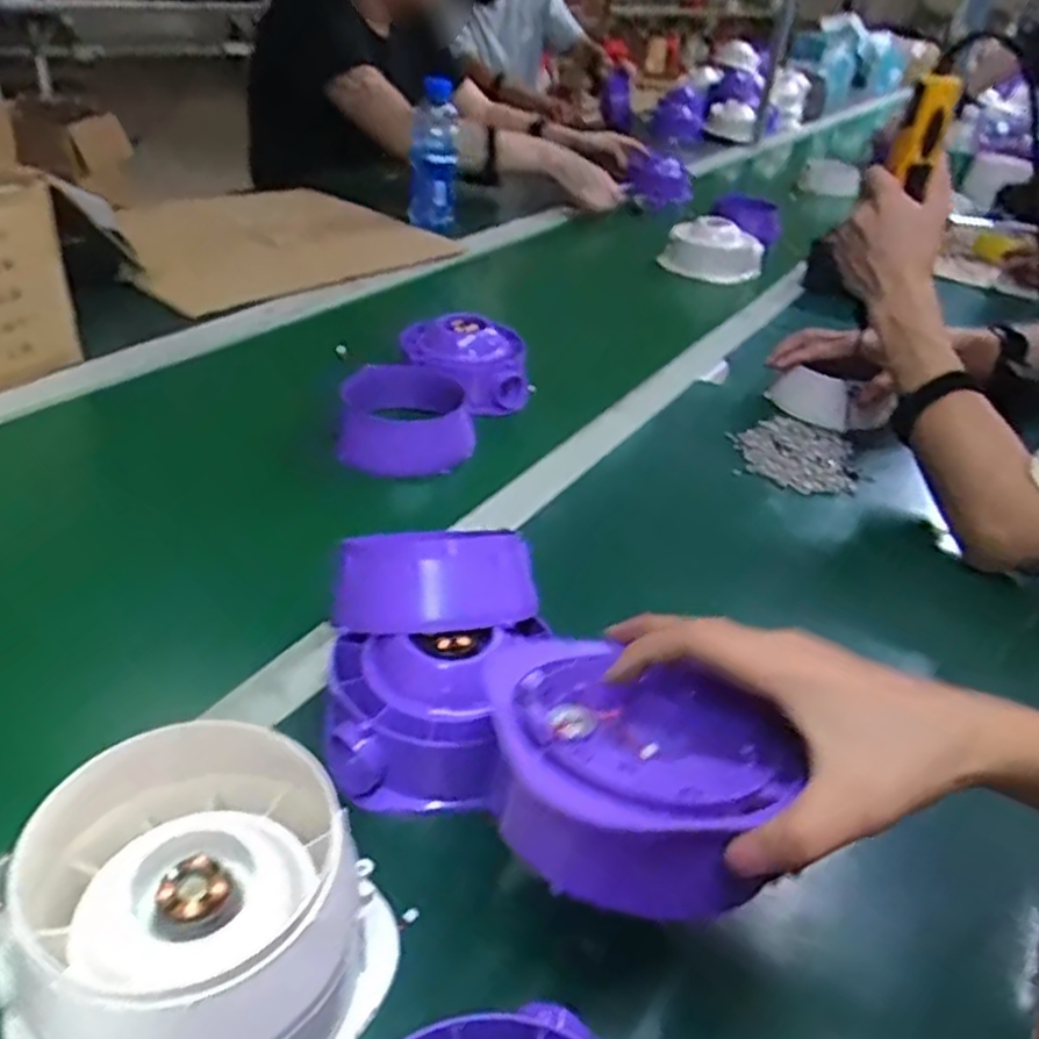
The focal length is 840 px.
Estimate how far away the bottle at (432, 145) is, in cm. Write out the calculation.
Edges: (436, 75), (431, 230)
True span ≈ 23.3 cm
Span in pixels = √((436 − 431)² + (230 − 75)²) = 155 px
Distance = focal length × true span ÷ span in pixels = 840 × 23.3 ÷ 155 = 126.3 cm
